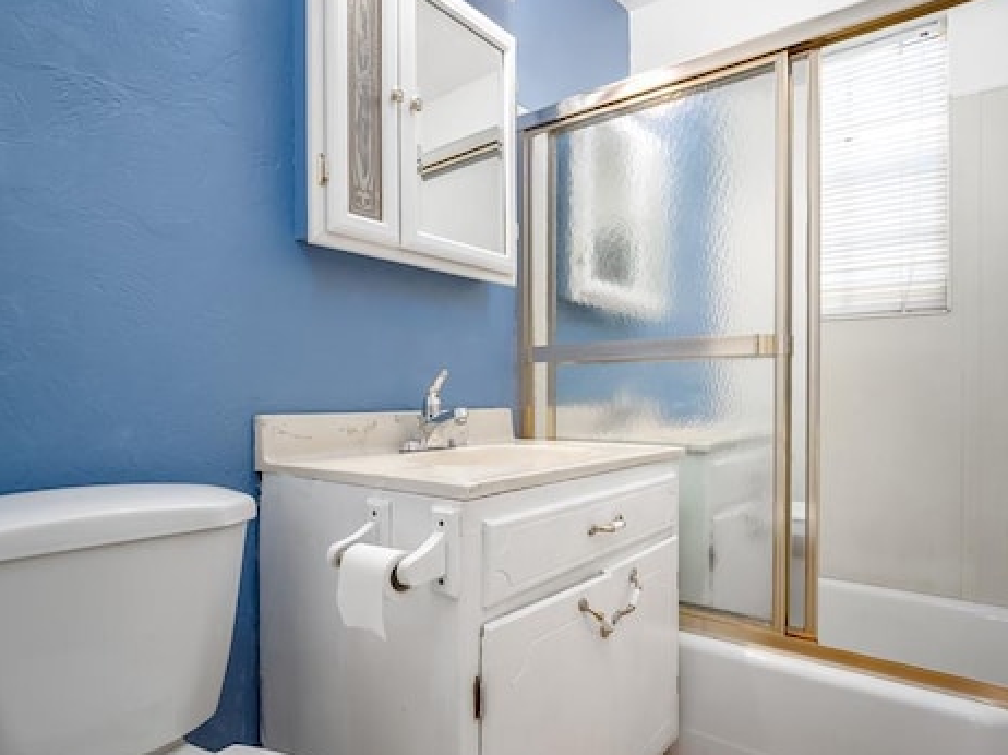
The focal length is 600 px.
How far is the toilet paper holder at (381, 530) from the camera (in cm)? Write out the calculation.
Endpoints: (327, 549), (448, 568)
Physical size ≈ 17.3 cm
Size in the image = √((448 - 327)² + (568 - 549)²) = 122 px
Distance from the camera = focal length · physical size / size in the image = 600 · 17.3 / 122 = 85.1 cm
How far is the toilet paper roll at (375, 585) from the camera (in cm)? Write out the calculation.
Endpoints: (376, 544), (359, 630)
Physical size ≈ 12.1 cm
Size in the image = √((376 - 359)² + (630 - 544)²) = 88 px
Distance from the camera = focal length · physical size / size in the image = 600 · 12.1 / 88 = 82.5 cm
